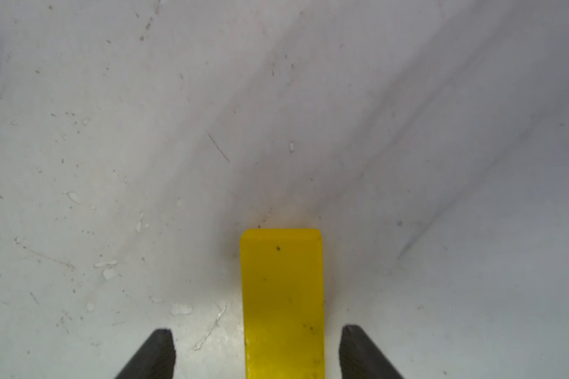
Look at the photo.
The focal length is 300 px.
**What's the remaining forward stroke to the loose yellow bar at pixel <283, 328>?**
13 mm

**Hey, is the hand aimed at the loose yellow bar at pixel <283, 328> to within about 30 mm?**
Yes

